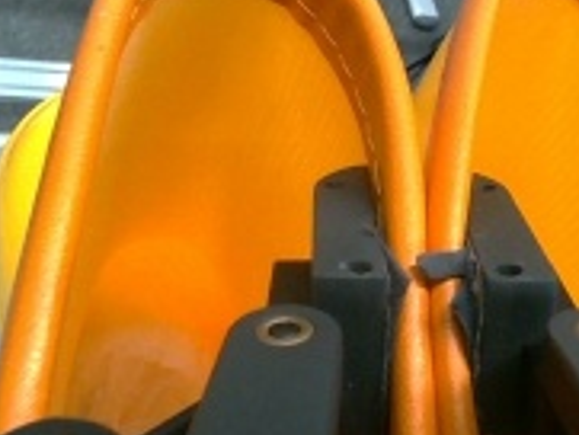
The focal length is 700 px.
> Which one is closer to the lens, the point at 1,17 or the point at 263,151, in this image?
point at 263,151
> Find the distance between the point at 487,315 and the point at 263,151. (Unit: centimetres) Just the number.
10.1
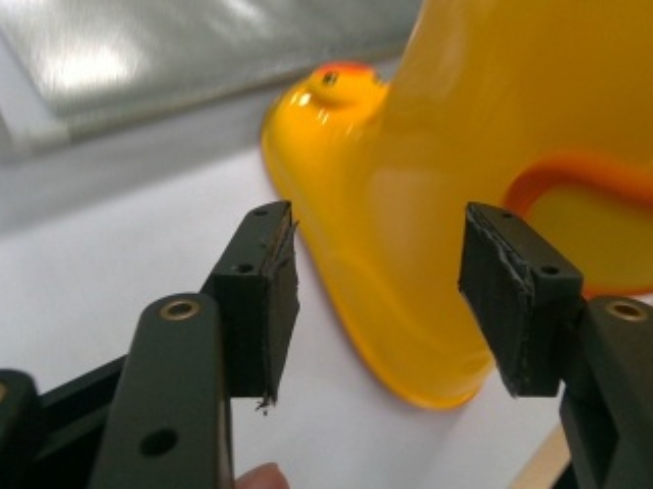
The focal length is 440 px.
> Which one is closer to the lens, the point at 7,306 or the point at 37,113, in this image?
point at 7,306
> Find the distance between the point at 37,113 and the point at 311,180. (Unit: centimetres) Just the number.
15.7
